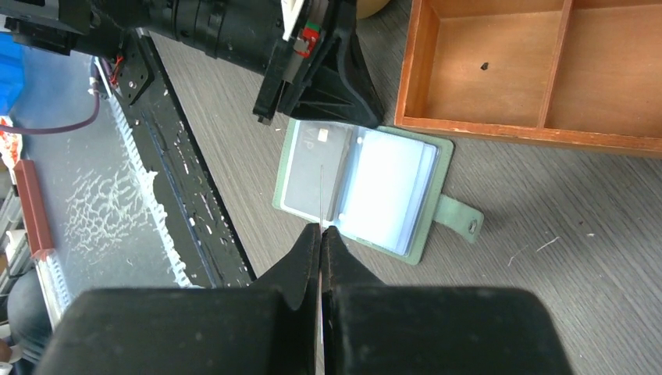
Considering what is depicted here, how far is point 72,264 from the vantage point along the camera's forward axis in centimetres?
62.4

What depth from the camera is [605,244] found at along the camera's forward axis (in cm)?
21.3

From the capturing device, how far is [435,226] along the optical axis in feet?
0.89

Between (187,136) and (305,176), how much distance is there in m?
0.21

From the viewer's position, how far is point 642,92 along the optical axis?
0.20m

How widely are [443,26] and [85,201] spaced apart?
0.62 metres

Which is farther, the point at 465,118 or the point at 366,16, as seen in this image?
the point at 366,16

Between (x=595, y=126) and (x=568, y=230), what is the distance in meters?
0.07

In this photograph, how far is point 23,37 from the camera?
1.253 ft

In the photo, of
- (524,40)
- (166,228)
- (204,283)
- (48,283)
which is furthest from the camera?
(48,283)

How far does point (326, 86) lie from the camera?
0.800ft

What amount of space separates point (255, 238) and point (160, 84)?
0.26m

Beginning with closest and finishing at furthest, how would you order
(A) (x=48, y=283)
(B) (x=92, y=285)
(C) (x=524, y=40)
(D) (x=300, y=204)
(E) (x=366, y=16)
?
(C) (x=524, y=40)
(E) (x=366, y=16)
(D) (x=300, y=204)
(B) (x=92, y=285)
(A) (x=48, y=283)

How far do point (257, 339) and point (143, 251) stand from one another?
53.6 centimetres

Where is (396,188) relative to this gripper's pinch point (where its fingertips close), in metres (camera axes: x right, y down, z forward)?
(0.060, -0.021, 0.128)

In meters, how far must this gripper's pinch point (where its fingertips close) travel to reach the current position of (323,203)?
0.16

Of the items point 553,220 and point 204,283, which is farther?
point 204,283

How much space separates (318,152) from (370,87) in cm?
7.9

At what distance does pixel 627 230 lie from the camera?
20.7cm

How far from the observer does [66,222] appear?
630 mm

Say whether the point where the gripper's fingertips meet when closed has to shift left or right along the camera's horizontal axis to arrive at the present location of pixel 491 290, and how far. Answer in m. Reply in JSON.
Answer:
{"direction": "right", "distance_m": 0.020}

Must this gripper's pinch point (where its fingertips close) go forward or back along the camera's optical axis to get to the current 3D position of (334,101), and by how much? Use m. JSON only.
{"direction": "forward", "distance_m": 0.104}

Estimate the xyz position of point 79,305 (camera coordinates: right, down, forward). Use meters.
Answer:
(-0.025, 0.011, 0.033)

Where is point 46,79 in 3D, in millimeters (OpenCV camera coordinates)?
(-547, -219, 651)

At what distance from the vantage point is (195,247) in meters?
0.43

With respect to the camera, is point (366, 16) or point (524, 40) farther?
point (366, 16)

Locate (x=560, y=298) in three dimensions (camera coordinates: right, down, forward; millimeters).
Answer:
(158, 73, 227)
